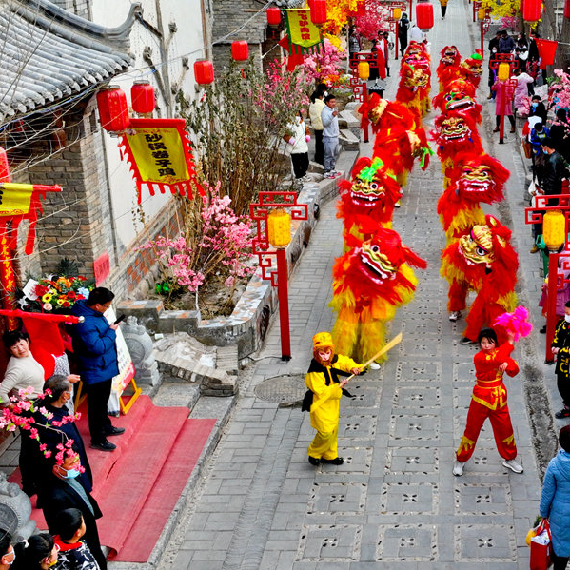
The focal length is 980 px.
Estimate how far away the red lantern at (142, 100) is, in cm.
1078.1
